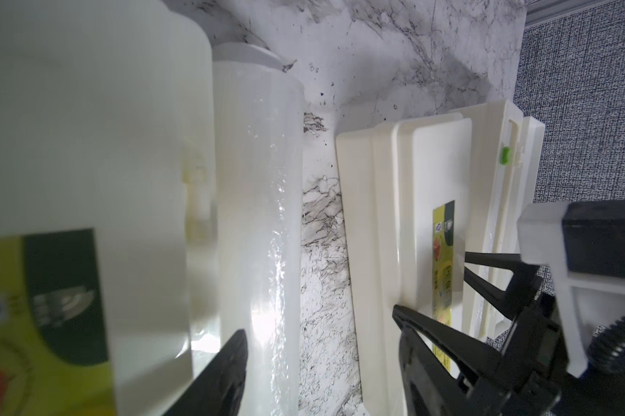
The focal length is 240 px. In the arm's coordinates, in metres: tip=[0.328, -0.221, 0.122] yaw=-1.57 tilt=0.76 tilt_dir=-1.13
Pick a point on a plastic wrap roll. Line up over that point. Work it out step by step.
Plastic wrap roll: pixel (257, 95)
Where the gripper would land: (262, 293)
Offset right in the image ≈ 0.004 m
Offset up in the image ≈ 0.097 m
Image right, in the arm's axes = (cos(yaw), sin(yaw)) = (cos(-1.57), sin(-1.57)) = (0.001, -1.000)
Image up, in the arm's axes = (-sin(yaw), cos(yaw)) = (1.000, 0.001)
Move = offset right × image right + offset up × image up = 0.004 × (0.001, -1.000) + 0.097 × (1.000, 0.001) = (0.097, -0.004) m
New position = tip + move = (0.328, -0.221) + (0.097, -0.004) = (0.425, -0.225) m
Distance to move = √(0.097² + (-0.004)²) = 0.097 m
Lined up already (within 0.02 m)? 0.097 ≥ 0.02, so no
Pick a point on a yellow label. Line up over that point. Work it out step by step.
Yellow label: pixel (443, 214)
Where the gripper would land: (262, 293)
Offset right in the image ≈ 0.139 m
Offset up in the image ≈ 0.028 m
Image right, in the arm's axes = (cos(yaw), sin(yaw)) = (cos(-1.57), sin(-1.57)) = (0.001, -1.000)
Image up, in the arm's axes = (-sin(yaw), cos(yaw)) = (1.000, 0.001)
Move = offset right × image right + offset up × image up = 0.139 × (0.001, -1.000) + 0.028 × (1.000, 0.001) = (0.028, -0.139) m
New position = tip + move = (0.328, -0.221) + (0.028, -0.139) = (0.356, -0.360) m
Distance to move = √(0.028² + (-0.139)²) = 0.142 m
Lined up already (within 0.02 m)? 0.142 ≥ 0.02, so no
